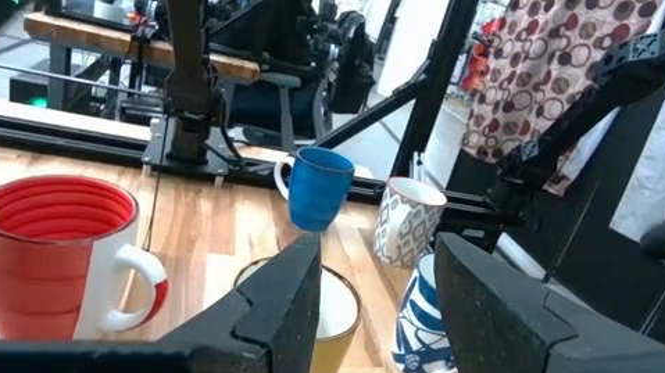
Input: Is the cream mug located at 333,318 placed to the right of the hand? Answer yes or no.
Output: no
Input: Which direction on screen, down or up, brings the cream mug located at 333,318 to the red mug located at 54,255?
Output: up
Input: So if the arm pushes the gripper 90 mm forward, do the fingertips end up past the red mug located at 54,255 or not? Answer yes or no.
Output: no
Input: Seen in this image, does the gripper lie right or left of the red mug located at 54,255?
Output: right
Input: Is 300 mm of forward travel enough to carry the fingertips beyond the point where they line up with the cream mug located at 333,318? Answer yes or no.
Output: yes
